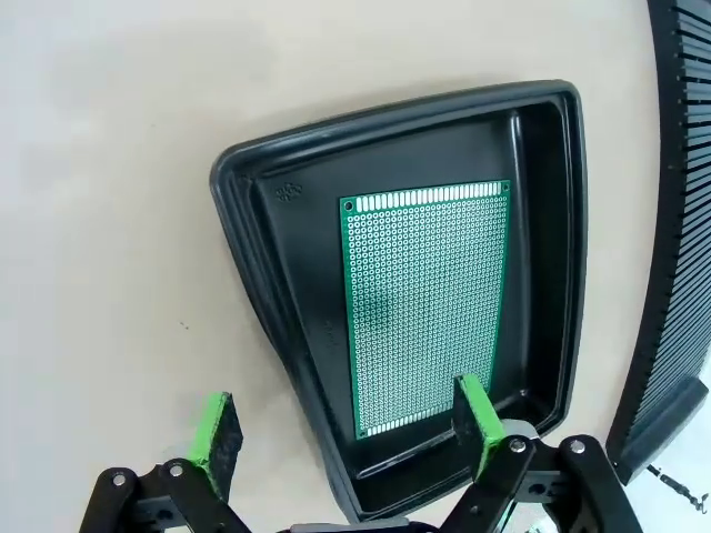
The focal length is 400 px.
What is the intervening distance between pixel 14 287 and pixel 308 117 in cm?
12.0

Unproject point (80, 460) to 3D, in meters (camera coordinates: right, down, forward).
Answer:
(-0.120, 0.083, 0.133)

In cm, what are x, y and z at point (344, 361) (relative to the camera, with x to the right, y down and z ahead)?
(-0.4, 3.7, 16.3)

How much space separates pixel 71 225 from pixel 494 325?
7.27 inches

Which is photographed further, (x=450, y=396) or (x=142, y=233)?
(x=450, y=396)

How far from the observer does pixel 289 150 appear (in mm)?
99

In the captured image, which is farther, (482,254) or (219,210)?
(482,254)

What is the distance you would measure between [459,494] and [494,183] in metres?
0.206

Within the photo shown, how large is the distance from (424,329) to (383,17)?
12.7 centimetres

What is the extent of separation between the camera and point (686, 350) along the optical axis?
0.290 m

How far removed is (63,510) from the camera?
13.7cm

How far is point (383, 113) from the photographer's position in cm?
10.6

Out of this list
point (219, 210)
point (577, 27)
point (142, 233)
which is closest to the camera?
point (219, 210)

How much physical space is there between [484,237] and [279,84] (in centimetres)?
10.5

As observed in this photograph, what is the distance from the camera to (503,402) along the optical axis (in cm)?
21.3

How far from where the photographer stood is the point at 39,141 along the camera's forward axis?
0.311 ft

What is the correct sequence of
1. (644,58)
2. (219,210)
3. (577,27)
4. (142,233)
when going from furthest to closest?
(644,58) → (577,27) → (142,233) → (219,210)

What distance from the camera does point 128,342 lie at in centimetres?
12.8

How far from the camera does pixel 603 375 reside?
0.861 ft

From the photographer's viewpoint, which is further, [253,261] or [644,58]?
[644,58]

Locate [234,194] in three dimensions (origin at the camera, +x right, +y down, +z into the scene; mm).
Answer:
(-30, -19, 97)

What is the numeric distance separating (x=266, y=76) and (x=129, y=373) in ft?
0.382

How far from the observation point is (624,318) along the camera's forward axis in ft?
0.809
